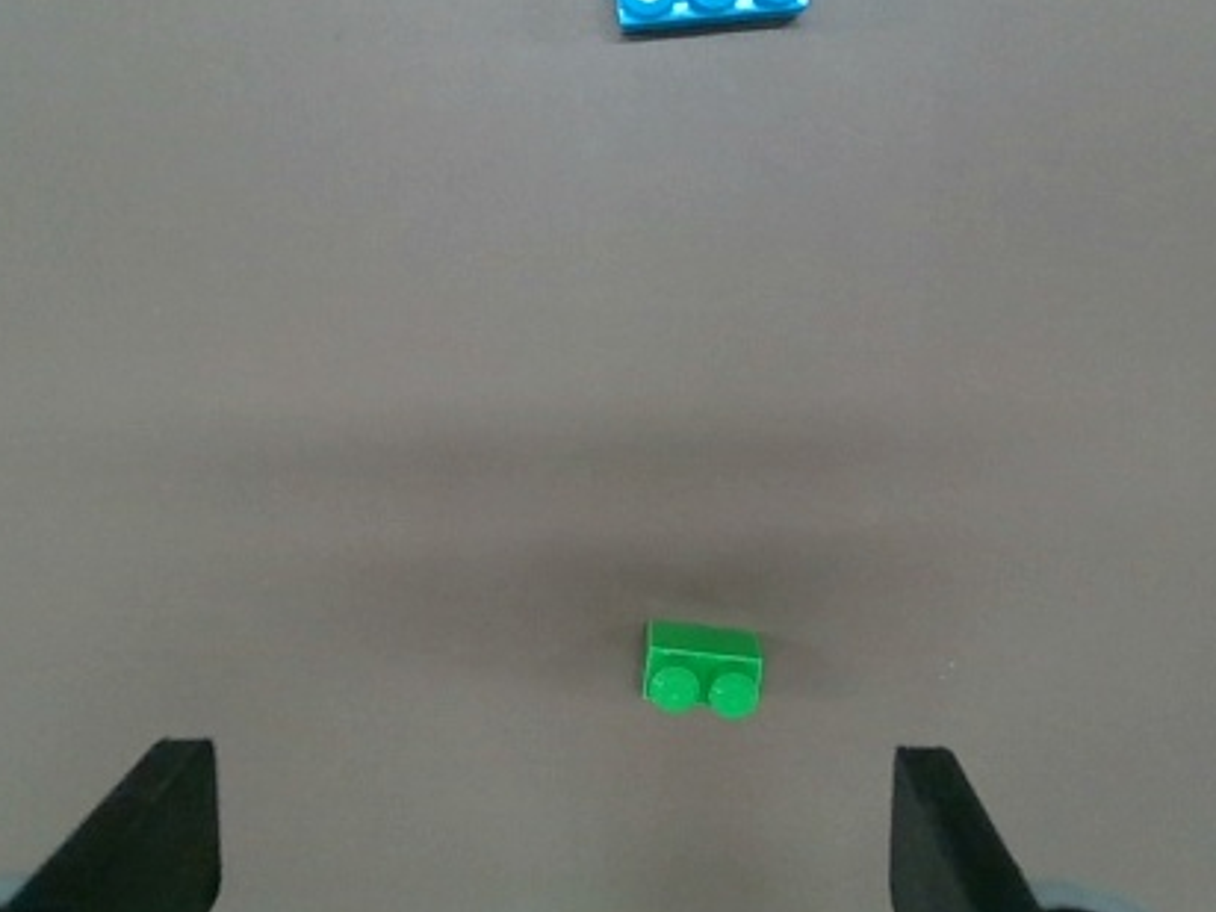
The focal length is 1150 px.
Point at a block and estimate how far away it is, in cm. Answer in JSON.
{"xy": [698, 662], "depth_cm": 62.0}
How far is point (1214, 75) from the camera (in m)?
0.61
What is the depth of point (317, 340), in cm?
62.4
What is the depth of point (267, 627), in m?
0.65
